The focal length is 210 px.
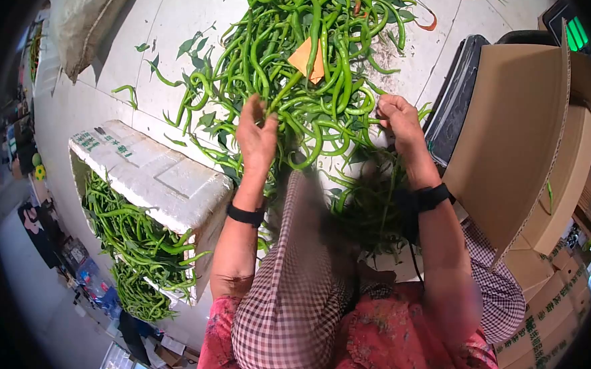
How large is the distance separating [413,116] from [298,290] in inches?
12.35

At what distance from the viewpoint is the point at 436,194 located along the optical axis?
0.268 meters

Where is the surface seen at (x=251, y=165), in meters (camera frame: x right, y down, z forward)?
(-0.072, -0.031, 0.327)

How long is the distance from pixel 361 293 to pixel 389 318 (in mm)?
153

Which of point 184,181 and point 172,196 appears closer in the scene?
point 172,196

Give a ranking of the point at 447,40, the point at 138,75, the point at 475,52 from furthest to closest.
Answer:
the point at 138,75
the point at 447,40
the point at 475,52

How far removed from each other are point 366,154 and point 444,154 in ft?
0.635

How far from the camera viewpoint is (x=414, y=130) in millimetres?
284

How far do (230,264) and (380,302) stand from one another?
0.250 metres

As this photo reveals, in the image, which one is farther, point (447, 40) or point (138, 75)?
point (138, 75)

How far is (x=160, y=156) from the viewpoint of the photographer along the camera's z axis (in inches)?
19.57

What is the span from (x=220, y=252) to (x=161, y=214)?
0.521 feet

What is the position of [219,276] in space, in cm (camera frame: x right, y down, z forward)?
(-13.1, 15.8, 31.0)

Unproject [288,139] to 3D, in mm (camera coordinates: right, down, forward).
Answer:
(-16, -107, 483)

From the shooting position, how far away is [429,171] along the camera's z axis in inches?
10.64

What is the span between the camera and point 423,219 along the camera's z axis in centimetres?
28.6

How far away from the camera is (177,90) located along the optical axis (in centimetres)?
46.4

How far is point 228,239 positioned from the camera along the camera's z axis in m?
0.328

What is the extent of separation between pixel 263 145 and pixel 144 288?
0.886 metres

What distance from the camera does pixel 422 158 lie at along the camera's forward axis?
276 millimetres

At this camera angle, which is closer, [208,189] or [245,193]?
[245,193]

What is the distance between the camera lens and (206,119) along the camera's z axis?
0.490 meters

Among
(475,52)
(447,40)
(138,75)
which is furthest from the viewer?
(138,75)
